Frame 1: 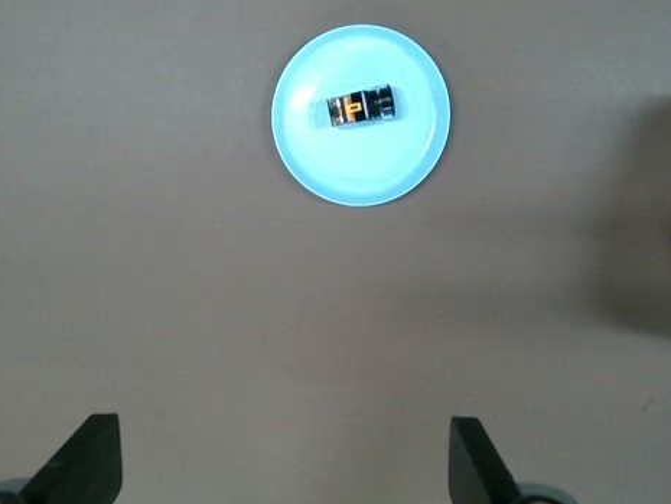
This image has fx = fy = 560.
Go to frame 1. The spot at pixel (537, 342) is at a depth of 64 cm.
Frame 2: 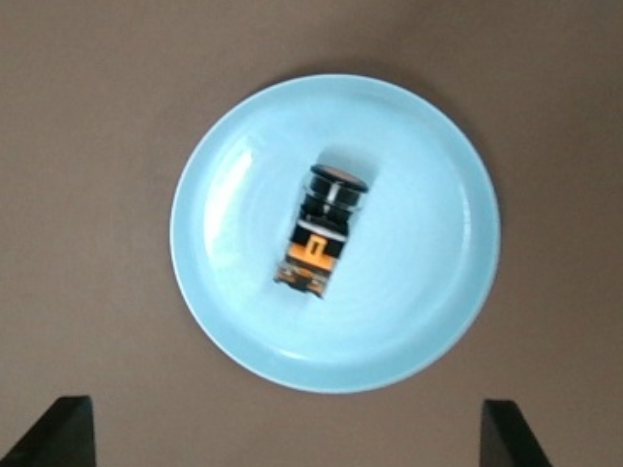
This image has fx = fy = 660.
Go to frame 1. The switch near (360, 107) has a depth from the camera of 56 cm.
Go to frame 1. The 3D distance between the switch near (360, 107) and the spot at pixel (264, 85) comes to 11 cm.
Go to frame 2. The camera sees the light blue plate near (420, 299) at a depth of 39 cm.
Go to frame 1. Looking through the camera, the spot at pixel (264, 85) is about 60 cm away.
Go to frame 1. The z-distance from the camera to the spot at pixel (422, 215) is 62 cm.
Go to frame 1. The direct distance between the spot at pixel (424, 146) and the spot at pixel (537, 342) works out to 26 cm.
